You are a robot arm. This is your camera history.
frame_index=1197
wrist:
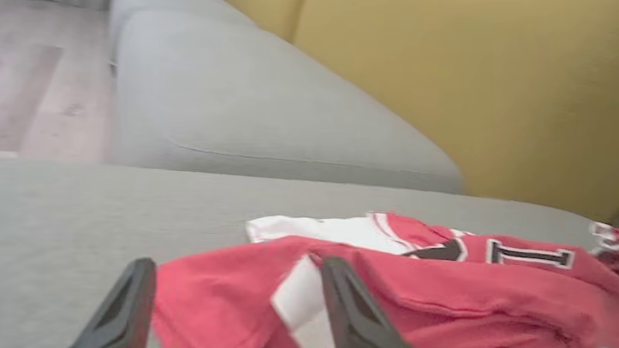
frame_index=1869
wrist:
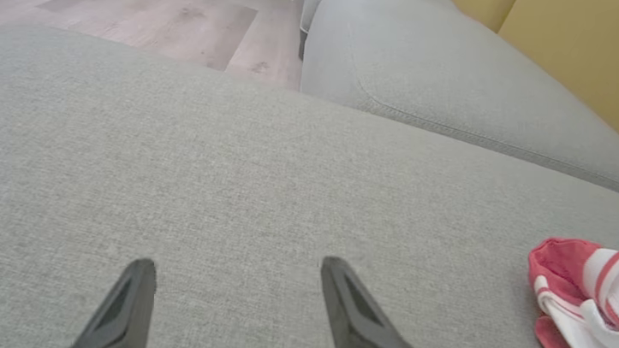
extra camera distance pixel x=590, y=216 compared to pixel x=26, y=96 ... 11.0 centimetres
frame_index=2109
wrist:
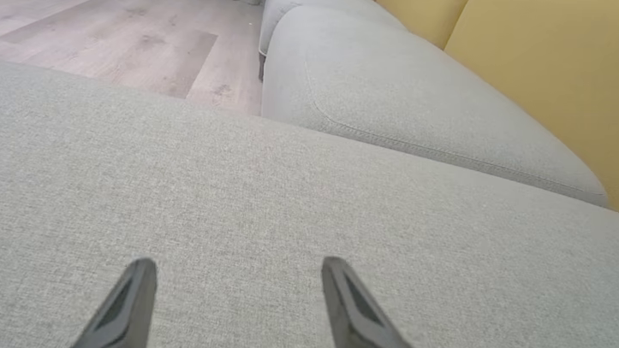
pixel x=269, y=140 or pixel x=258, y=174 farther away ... Pixel x=269, y=140
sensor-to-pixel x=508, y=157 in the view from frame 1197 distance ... 78.9 centimetres
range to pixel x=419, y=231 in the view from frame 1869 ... 28.5 centimetres
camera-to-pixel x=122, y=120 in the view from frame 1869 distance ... 28.8 centimetres
